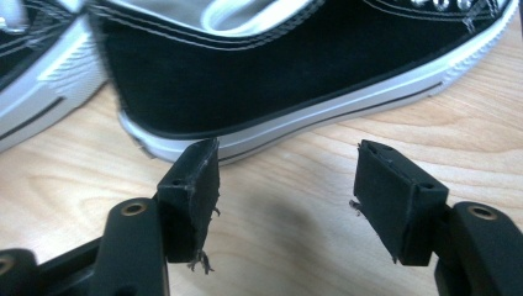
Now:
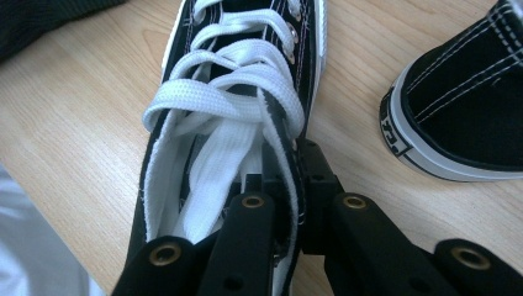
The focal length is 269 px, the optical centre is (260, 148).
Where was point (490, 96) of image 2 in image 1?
[123, 58]
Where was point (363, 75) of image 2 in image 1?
hidden
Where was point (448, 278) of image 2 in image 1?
on the gripper
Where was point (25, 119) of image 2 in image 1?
out of view
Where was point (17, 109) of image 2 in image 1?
out of view
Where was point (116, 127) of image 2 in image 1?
out of view
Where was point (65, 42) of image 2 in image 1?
out of view
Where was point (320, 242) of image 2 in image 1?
on the gripper
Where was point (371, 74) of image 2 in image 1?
hidden
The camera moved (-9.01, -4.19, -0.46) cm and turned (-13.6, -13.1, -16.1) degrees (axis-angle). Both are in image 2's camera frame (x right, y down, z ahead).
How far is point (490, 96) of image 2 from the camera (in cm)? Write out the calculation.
In image 1: (123, 58)
Lens distortion: small
Corrected for the turn = (123, 58) rotated by (13.6, 13.1, 16.1) degrees = (221, -39)
Parallax in x = 221 - 490 = -269 px
Pixels from centre = 221 - 260 = -39 px
Depth = (focal length × move right - pixels from centre × move ahead) / parallax = (269 × (-9.01) - (-39) × (-0.46)) / (-269) = (-2423.69 - 17.94) / (-269) = -2441.63 / (-269) = 9.1 cm
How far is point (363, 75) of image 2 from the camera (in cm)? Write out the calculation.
In image 1: hidden, so can't triangulate
Estimated depth ≈ 16.4 cm
